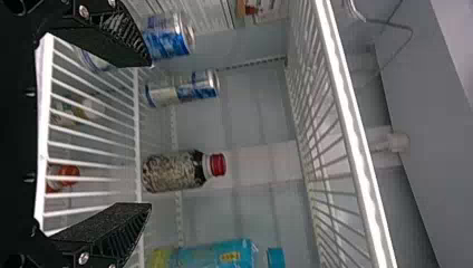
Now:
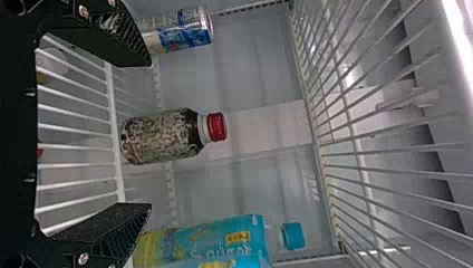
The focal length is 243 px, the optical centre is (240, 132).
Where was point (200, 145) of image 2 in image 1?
[203, 179]
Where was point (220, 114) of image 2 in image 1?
[221, 155]
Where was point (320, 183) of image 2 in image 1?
[309, 214]
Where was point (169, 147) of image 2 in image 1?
[179, 180]
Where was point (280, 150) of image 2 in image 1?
[274, 183]
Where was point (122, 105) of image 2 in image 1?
[145, 145]
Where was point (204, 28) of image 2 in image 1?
[211, 86]
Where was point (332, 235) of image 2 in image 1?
[319, 262]
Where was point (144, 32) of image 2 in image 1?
[165, 89]
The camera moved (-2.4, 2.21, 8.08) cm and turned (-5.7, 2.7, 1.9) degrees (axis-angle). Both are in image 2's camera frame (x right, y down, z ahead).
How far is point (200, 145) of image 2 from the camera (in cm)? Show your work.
Match in image 1: (203, 179)
Lens distortion: small
Without the rotation = (203, 179) rotated by (5.7, -2.7, -1.9) degrees = (193, 156)
Shift in y = 156 - 145 = 11 px
Pixels from centre = 156 - 132 = 24 px
Depth = (focal length * move down - pixels from centre * move ahead) / shift = (243 * 2.21 - 24 * 8.08) / 11 = (537.03 - 193.92) / 11 = 343.11 / 11 = 31.2 cm
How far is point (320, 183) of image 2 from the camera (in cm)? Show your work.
Match in image 1: (309, 214)
Lens distortion: small
Without the rotation = (309, 214) rotated by (5.7, -2.7, -1.9) degrees = (297, 185)
Shift in x = 297 - 320 = -23 px
Pixels from centre = 297 - 240 = 57 px
Depth = (focal length * move right - pixels from centre * move ahead) / shift = (243 * (-2.4) - 57 * 8.08) / (-23) = (-583.2 - 460.56) / (-23) = -1043.76 / (-23) = 45.4 cm
